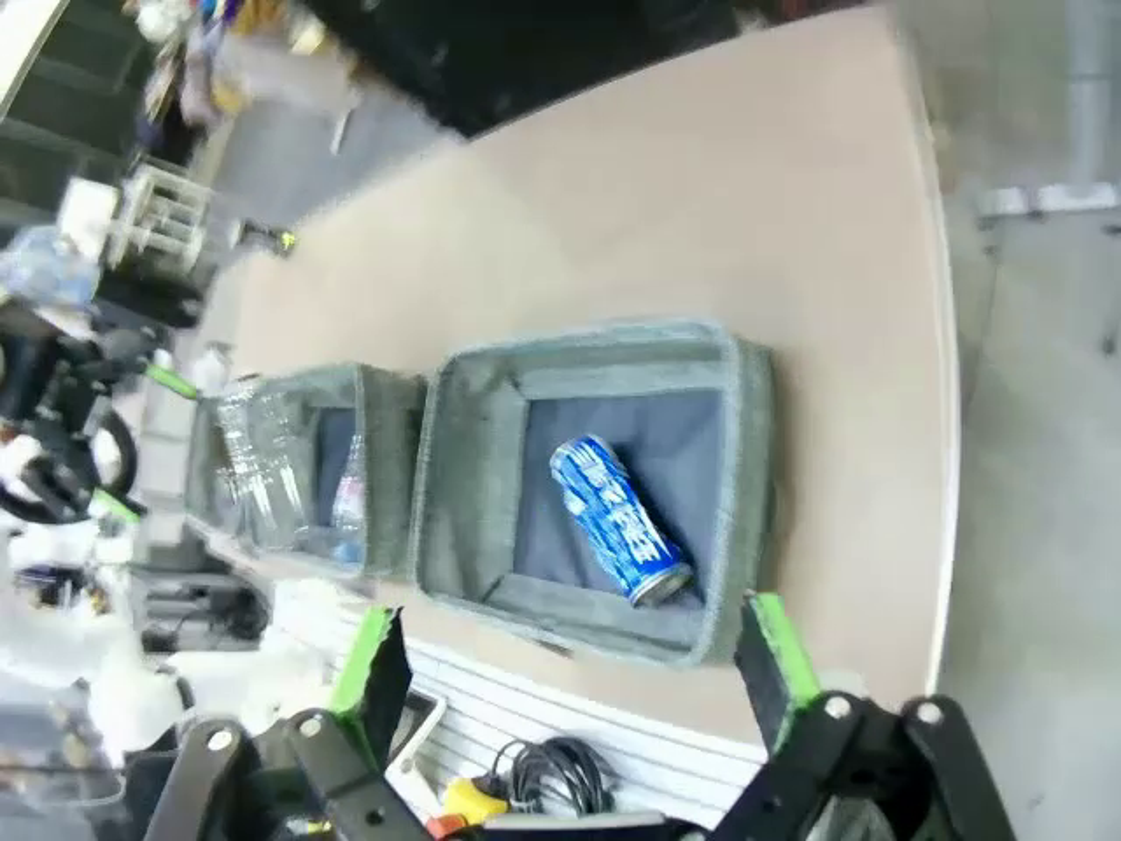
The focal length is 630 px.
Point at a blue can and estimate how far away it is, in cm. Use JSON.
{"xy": [648, 568], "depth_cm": 42.3}
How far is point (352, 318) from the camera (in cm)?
84.2
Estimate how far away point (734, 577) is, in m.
0.367
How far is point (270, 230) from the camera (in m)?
1.001
